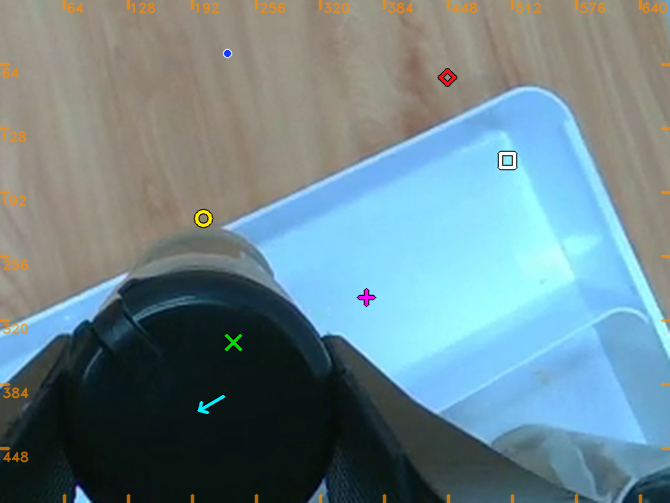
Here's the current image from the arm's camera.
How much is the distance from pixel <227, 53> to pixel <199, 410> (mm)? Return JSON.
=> {"estimate_mm": 251}
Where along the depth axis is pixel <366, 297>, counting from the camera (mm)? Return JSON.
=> {"estimate_mm": 352}
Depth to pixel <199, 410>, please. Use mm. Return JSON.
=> {"estimate_mm": 116}
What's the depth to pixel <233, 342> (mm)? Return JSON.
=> {"estimate_mm": 117}
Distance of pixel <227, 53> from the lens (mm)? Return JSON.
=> {"estimate_mm": 343}
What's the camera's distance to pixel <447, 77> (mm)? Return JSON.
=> {"estimate_mm": 377}
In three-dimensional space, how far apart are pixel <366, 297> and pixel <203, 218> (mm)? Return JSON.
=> {"estimate_mm": 74}
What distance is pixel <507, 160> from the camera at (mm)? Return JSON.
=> {"estimate_mm": 380}
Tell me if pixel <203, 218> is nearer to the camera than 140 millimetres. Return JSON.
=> {"estimate": false}
